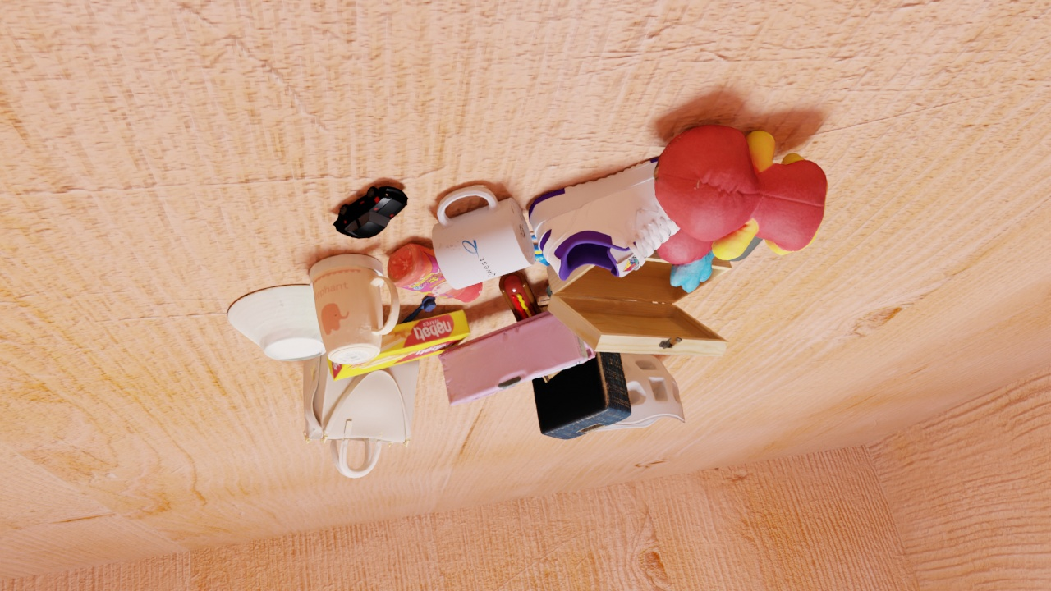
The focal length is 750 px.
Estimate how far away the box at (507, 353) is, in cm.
111.7
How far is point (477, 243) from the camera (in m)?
0.838
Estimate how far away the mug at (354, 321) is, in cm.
93.0
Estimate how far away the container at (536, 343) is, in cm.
120.7
